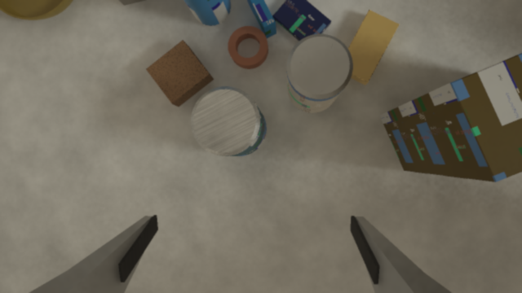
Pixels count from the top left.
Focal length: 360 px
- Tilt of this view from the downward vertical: 5 degrees
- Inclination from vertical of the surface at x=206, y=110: 90 degrees
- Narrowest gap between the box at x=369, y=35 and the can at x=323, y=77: 6mm
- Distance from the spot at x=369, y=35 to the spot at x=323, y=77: 145mm
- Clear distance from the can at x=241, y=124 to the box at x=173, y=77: 38mm
